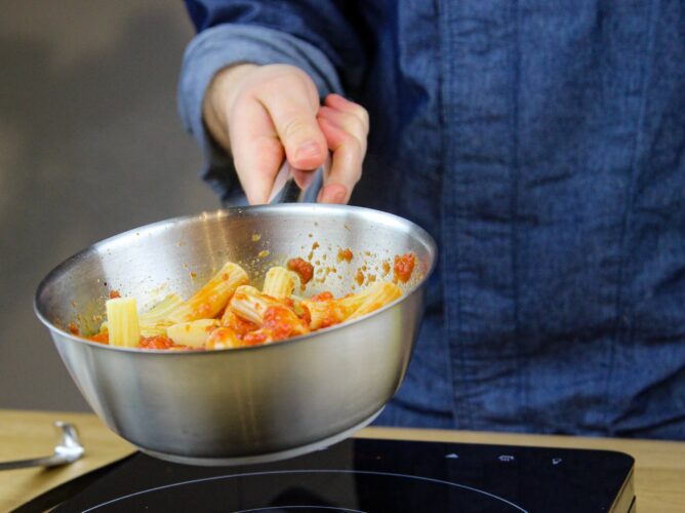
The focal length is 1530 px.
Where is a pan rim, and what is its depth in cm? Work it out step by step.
Location: (217, 215)
Edge pixels: (36, 296), (436, 246)
Size in pixels = sqrt((436 - 36)**2 + (296 - 246)**2) = 403 px
Real size ~ 21.8 cm
Distance from the camera = focal length * real size / size in pixels = 1530 * 21.8 / 403 = 82.8 cm
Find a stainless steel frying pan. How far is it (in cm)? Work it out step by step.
Location: (244, 377)
Edge pixels: (59, 352), (422, 309)
Size in pixels = sqrt((422 - 59)**2 + (352 - 309)**2) = 366 px
Real size ~ 18.1 cm
Distance from the camera = focal length * real size / size in pixels = 1530 * 18.1 / 366 = 75.7 cm
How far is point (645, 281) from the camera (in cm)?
110.2
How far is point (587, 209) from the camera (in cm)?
109.5
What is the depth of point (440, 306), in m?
1.17
